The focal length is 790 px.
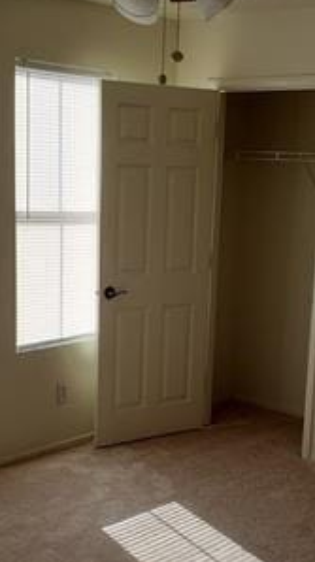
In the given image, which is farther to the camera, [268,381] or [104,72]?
[268,381]

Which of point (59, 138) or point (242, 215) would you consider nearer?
point (59, 138)

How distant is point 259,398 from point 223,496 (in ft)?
5.43

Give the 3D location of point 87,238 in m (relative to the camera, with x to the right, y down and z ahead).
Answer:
(-0.40, -0.24, 4.63)

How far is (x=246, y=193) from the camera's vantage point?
17.9ft

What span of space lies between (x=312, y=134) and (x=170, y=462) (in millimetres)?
2273

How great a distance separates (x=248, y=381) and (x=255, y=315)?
0.49 m

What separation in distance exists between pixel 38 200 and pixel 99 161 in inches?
15.3

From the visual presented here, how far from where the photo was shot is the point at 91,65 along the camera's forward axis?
4.51 meters

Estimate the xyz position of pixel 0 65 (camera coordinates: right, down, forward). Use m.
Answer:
(-0.77, -1.06, 4.05)

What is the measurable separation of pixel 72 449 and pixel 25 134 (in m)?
1.78

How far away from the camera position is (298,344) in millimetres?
5292

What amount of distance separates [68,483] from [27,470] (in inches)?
11.6

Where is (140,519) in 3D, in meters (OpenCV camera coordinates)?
(-0.08, 1.13, 3.69)

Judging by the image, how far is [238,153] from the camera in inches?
210

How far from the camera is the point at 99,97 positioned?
433 cm

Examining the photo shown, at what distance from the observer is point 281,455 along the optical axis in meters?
4.56

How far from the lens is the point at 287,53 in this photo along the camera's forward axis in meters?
4.39

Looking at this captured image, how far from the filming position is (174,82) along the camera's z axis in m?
5.03

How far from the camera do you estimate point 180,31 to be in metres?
4.90

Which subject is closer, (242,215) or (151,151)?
(151,151)
